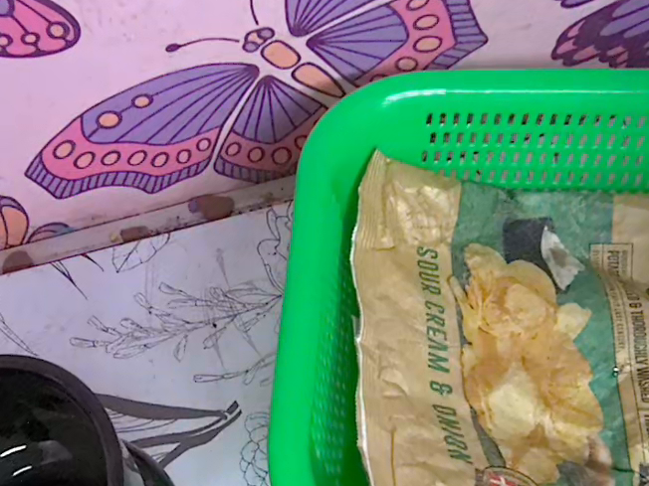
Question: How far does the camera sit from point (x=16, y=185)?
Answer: 43.2 centimetres

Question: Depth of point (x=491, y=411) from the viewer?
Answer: 33.8 centimetres

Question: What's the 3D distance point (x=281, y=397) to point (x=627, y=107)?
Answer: 22.6 centimetres

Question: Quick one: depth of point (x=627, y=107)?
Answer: 36.6 centimetres

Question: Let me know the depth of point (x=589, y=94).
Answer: 36.5 centimetres

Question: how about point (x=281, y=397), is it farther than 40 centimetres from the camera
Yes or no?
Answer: no

